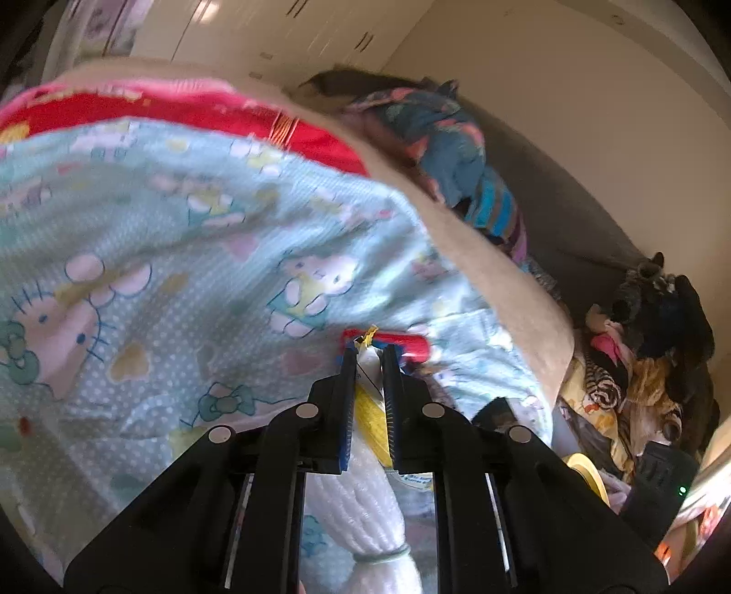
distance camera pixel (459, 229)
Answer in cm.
Looks like 90.1 cm.
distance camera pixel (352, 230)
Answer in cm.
Looks like 38.5 cm.
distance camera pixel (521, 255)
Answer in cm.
Looks like 107.5 cm.
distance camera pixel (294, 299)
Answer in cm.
Looks like 23.6 cm.
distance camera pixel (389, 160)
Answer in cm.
Looks like 109.8 cm.
